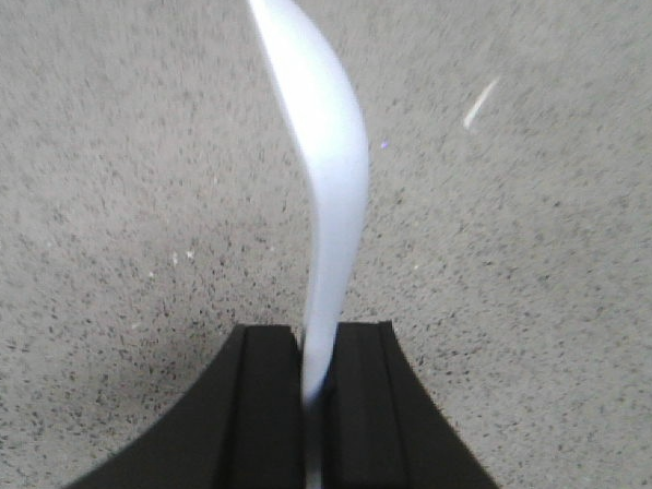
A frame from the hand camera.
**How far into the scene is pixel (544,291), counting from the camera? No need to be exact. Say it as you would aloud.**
three hundred twenty-three millimetres

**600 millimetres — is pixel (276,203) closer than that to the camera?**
yes

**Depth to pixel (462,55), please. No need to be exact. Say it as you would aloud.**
three hundred sixty-eight millimetres

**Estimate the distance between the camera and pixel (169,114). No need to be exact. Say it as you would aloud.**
three hundred twenty-two millimetres

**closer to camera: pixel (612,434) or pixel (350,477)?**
pixel (350,477)

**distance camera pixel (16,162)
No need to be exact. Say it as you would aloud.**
three hundred millimetres

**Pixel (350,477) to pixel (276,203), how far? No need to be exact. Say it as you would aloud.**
two hundred fifty millimetres

